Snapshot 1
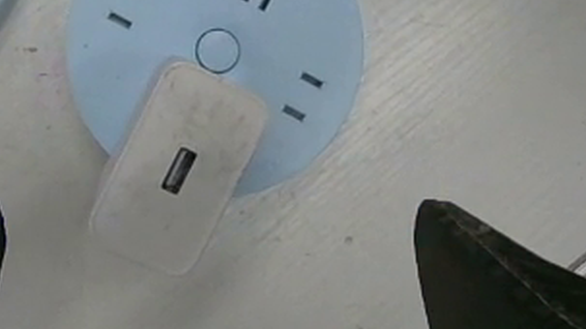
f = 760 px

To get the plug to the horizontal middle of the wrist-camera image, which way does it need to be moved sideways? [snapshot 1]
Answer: Right.
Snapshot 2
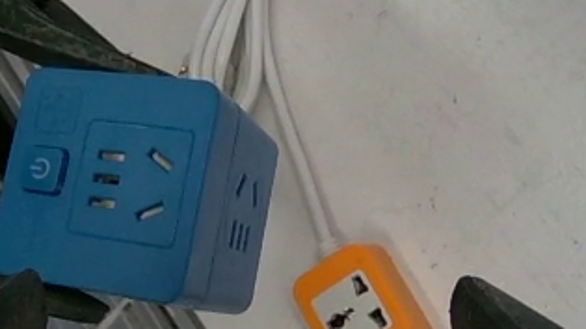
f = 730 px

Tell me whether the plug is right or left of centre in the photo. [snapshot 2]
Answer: Left.
